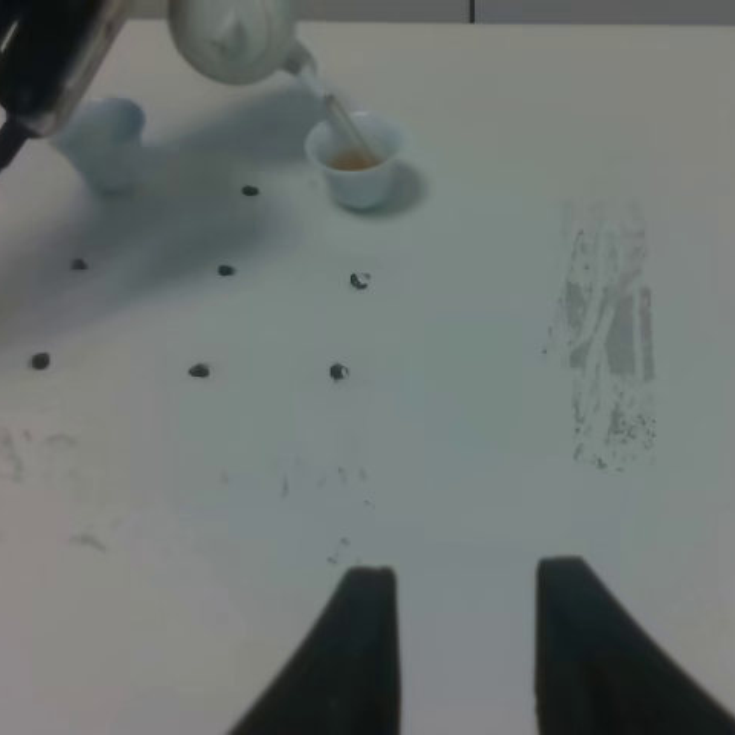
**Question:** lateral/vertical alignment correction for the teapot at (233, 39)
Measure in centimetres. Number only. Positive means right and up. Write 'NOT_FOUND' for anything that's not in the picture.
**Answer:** [-10.2, 5.0]

